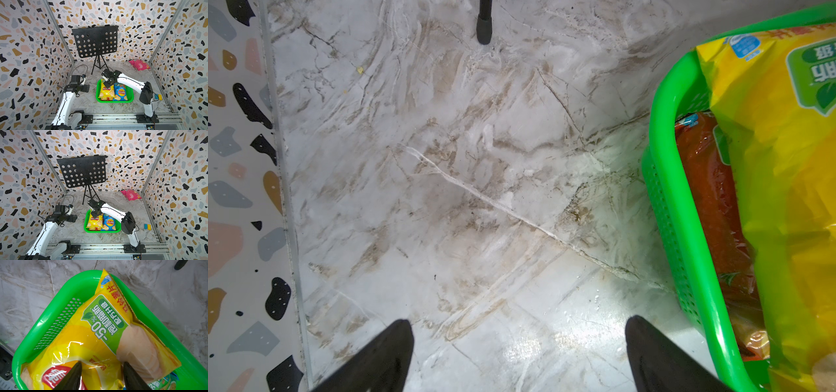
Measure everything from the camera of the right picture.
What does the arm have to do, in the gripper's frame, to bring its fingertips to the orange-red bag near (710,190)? 16.4 centimetres right, 1.3 centimetres up and 10.9 centimetres forward.
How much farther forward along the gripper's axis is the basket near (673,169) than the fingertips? Around 7.9 centimetres.
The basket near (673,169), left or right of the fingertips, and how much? 10.4 centimetres right.
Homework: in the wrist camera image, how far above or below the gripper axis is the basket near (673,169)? 4.1 centimetres up.
